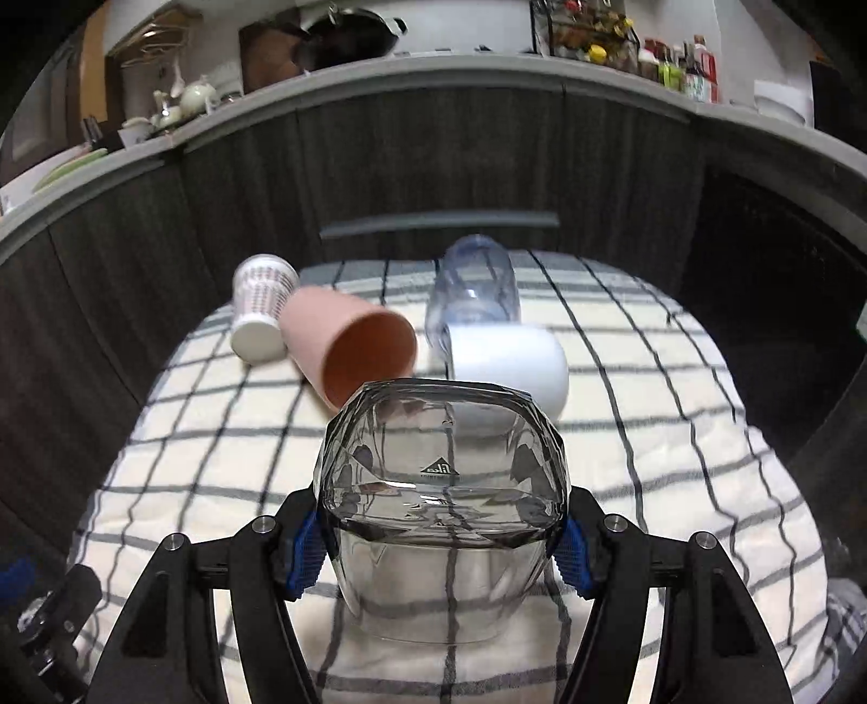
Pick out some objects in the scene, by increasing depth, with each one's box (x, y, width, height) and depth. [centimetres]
white cup: [445, 323, 124, 98]; 17.2 cm
pink cup: [279, 286, 138, 124]; 23.7 cm
white cup: [230, 255, 69, 109]; 27.2 cm

